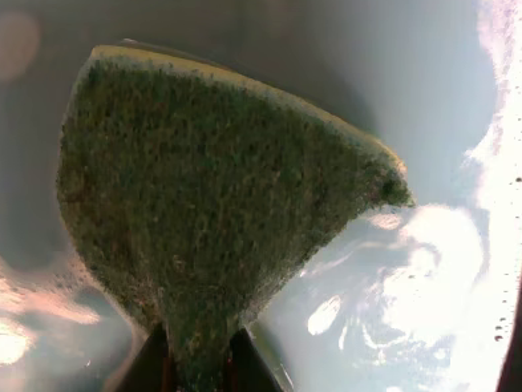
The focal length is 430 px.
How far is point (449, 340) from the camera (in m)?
0.12
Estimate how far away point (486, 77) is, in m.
0.10
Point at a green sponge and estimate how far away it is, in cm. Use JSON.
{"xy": [217, 178], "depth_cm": 7.6}
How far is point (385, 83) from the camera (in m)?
0.10
